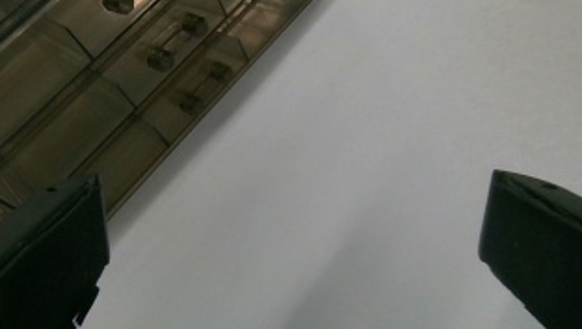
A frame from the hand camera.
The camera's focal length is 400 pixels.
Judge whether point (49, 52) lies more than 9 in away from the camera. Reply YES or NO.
NO
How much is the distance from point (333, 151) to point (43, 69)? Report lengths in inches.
5.3 in
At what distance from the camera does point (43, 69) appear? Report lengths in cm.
15.7 cm
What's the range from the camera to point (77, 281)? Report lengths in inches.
2.9 in
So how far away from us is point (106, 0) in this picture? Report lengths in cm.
16.6 cm
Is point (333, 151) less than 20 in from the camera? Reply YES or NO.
YES
